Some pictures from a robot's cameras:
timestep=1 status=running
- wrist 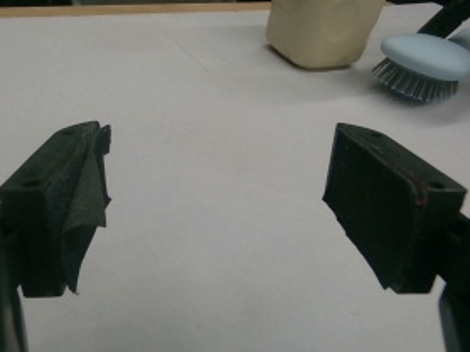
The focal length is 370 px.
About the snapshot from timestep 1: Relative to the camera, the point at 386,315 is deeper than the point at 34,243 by 3.6 in.
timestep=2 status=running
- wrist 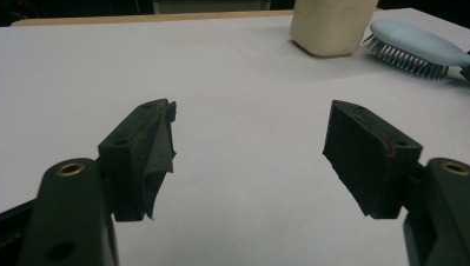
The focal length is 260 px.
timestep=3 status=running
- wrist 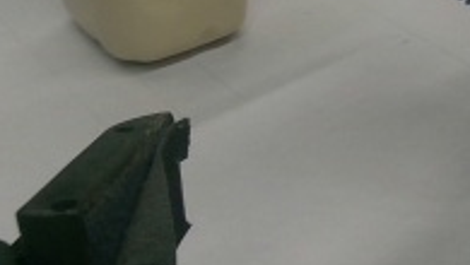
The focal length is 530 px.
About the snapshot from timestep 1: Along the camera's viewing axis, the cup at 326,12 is 12.5 in out.
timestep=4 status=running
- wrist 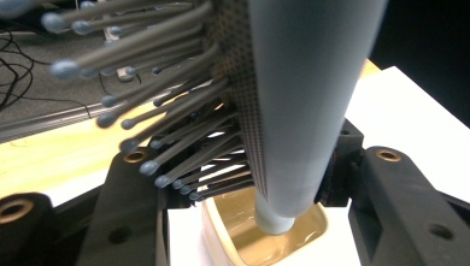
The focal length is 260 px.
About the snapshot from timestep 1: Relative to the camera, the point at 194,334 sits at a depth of 5.5 in.
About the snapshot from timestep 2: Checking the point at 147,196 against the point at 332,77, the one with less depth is the point at 147,196.
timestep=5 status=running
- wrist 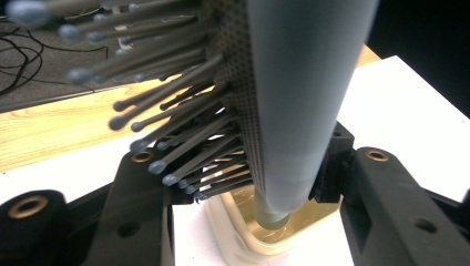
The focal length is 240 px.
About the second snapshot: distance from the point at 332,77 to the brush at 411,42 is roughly 4.3 in
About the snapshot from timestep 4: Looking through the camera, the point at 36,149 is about 12.8 in away.
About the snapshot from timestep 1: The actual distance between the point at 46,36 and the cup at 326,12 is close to 10.0 in.
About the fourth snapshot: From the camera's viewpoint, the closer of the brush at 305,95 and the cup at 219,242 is the brush.
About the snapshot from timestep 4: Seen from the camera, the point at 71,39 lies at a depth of 56.4 in.
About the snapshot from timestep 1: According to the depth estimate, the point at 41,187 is 2.7 in from the camera.
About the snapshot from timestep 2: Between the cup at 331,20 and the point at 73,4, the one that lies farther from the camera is the point at 73,4.
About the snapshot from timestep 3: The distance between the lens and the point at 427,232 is 7.9 in.
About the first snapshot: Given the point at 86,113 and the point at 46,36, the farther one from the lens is the point at 46,36.
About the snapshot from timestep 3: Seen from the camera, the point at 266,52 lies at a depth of 11.7 in.
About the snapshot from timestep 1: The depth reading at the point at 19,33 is 12.7 in.
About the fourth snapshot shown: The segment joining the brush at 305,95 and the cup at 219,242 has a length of 5.6 in.
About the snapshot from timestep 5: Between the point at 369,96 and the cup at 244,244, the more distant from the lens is the point at 369,96.
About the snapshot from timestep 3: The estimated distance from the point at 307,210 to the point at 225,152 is 1.9 in.
